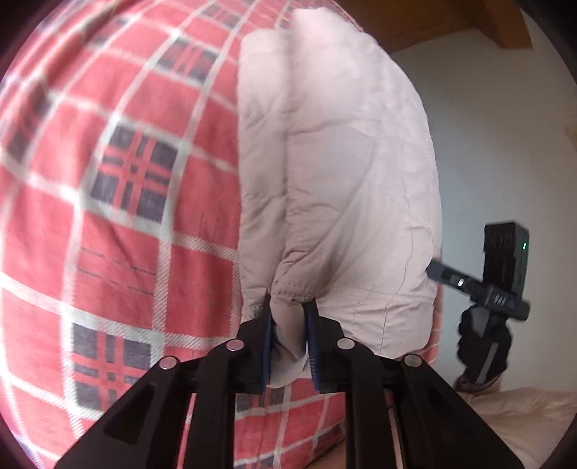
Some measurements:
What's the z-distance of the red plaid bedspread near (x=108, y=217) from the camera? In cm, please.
Maybe 7.8 cm.

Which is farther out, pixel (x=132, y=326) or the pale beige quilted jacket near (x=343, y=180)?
The pale beige quilted jacket near (x=343, y=180), it's more distant.

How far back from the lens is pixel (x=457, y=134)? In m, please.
The camera is 1.037 m from pixel (x=457, y=134).

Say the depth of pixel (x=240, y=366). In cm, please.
Close to 6.7 cm.

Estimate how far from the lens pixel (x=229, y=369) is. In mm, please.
It's roughly 63 mm from the lens.

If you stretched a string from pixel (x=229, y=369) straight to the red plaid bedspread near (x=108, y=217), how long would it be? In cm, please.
They're about 8.7 cm apart.

